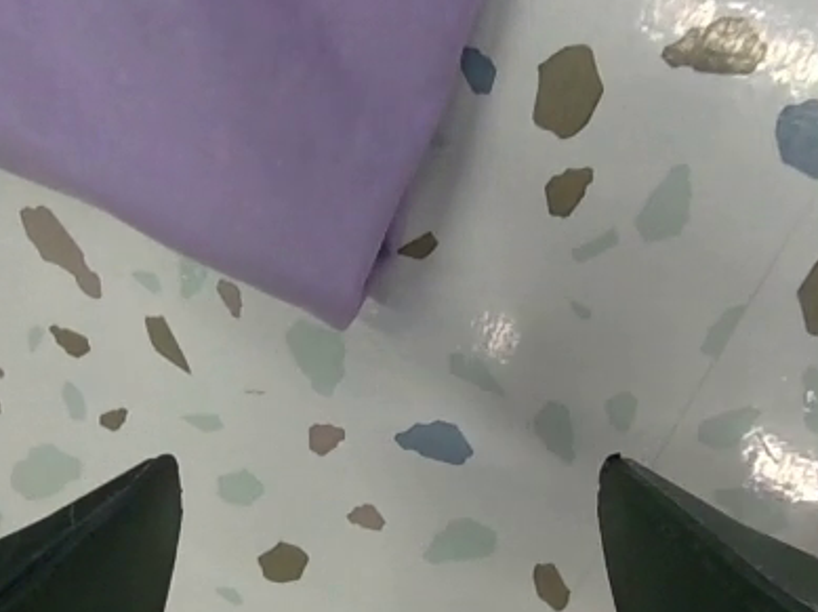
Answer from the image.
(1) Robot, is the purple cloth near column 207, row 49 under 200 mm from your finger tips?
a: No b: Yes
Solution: b
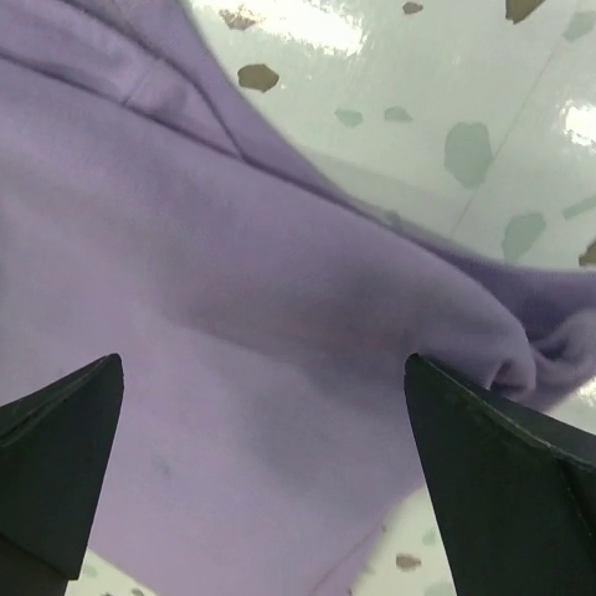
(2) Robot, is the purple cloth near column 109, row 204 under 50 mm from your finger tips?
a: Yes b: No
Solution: b
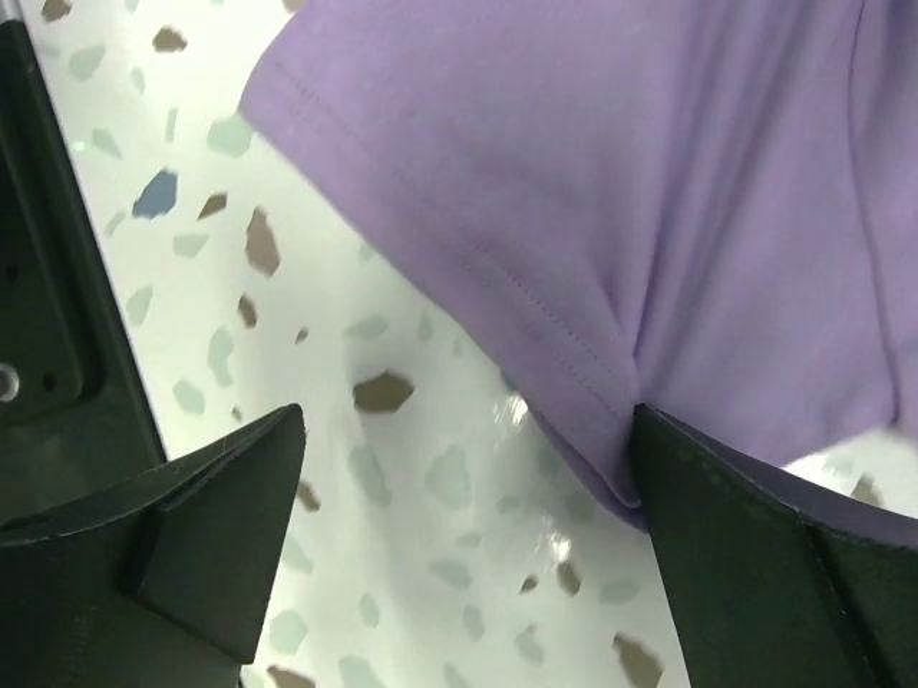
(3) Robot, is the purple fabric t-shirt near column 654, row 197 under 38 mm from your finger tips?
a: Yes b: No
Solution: b
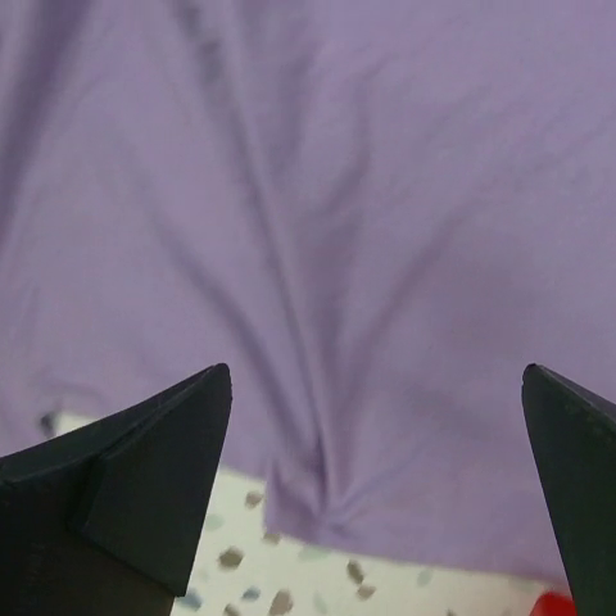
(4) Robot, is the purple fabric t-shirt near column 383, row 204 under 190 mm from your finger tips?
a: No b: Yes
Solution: b
